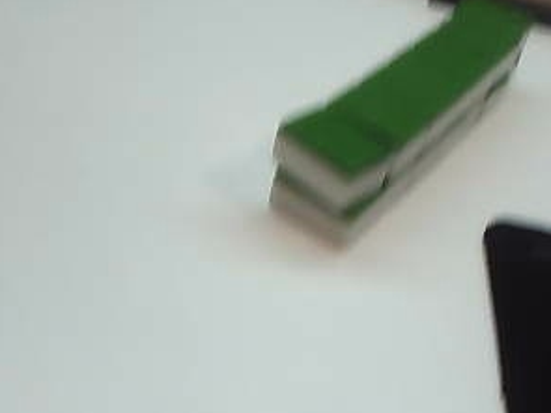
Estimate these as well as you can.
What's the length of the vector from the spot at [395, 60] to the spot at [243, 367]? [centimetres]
19.7 centimetres or so.

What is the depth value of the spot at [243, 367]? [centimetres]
It's roughly 32.6 centimetres from the lens.

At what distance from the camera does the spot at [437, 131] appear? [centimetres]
The depth is 42.8 centimetres.

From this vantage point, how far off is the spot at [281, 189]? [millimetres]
Maybe 392 millimetres.

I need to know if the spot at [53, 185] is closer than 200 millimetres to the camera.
no

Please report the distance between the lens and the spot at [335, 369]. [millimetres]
Looks like 333 millimetres.

